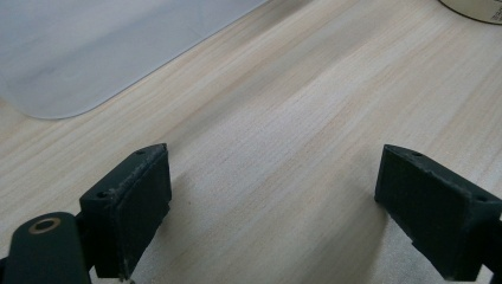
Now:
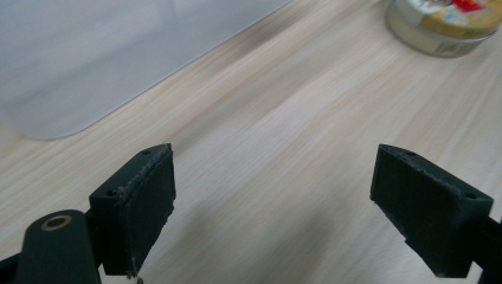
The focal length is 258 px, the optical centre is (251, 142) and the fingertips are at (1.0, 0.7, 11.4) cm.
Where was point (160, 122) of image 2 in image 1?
[177, 100]
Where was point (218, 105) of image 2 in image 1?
[242, 82]
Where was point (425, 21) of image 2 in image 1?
out of view
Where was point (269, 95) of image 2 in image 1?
[300, 69]
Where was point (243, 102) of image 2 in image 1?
[270, 77]
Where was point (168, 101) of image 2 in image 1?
[186, 77]
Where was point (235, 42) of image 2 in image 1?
[259, 12]
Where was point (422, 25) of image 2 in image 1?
out of view
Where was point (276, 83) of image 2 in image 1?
[307, 56]
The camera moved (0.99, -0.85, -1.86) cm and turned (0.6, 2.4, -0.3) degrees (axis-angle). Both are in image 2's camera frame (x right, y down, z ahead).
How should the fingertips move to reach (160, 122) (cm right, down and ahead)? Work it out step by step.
In image 1: (177, 100)
Lens distortion: small
Corrected for the turn = (177, 100) rotated by (-0.6, -2.4, 0.3) degrees = (166, 102)
Shift in y = 102 - 122 = -20 px
Pixels from centre = 102 - 142 = -40 px
Depth = (focal length * move down - pixels from centre * move ahead) / shift = (258 * (-0.85) - (-40) * (-1.86)) / (-20) = (-219.3 - 74.4) / (-20) = -293.7 / (-20) = 14.7 cm
Right of the camera = (x - centre x) * depth / focal length = (160 - 251) * 14.7 / 258 = -5.2 cm
Down from the camera = (y - centre y) * depth / focal length = (122 - 142) * 14.7 / 258 = -1.1 cm
From the fingertips = (right, down, depth) - fingertips = (-5.2, -1.1, 14.7) - (1.0, 0.7, 11.4) = (-6.2, -1.8, 3.3) cm
Would closing now pinch that exact spot? no
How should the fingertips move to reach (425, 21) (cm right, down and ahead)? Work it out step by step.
In image 1: out of view, so can't triangulate
Depth ≈ 16.3 cm
Right of the camera = (x - centre x) * depth / focal length = (425 - 251) * 16.3 / 258 = 11.0 cm
Down from the camera = (y - centre y) * depth / focal length = (21 - 142) * 16.3 / 258 = -7.6 cm
From the fingertips = (right, down, depth) - fingertips = (11.0, -7.6, 16.3) - (1.0, 0.7, 11.4) = (10.0, -8.3, 4.9) cm
Would closing now pinch that exact spot? no
